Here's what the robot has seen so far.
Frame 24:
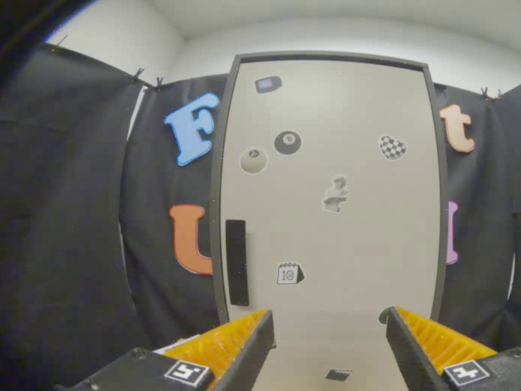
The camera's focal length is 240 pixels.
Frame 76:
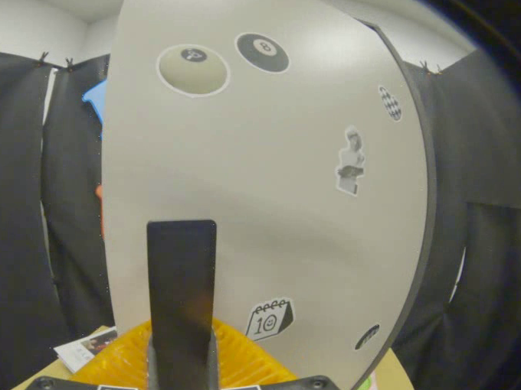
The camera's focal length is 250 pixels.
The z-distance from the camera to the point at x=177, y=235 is 98 millimetres.
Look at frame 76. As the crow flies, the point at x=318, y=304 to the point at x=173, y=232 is 141 millimetres.
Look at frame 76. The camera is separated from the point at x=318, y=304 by 176 millimetres.
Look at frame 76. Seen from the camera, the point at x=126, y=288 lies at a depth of 107 millimetres.
